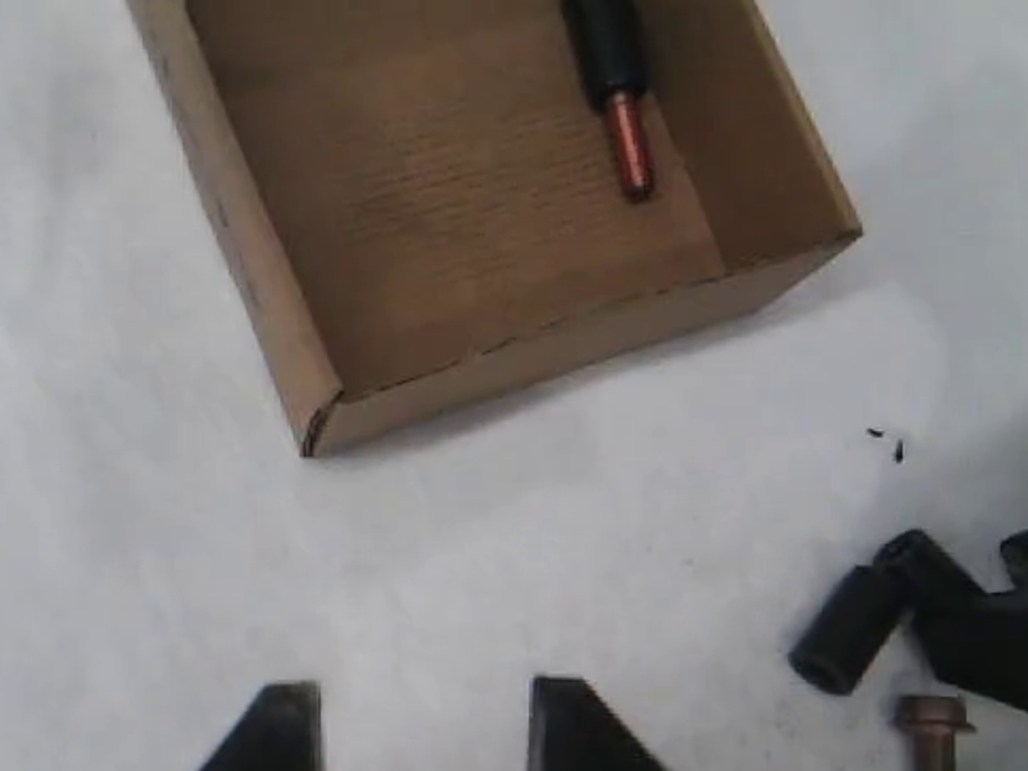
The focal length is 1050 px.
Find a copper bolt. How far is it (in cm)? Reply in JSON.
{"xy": [623, 111], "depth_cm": 30.1}
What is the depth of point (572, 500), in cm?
28.8
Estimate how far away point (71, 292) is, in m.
0.28
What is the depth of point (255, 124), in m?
0.29
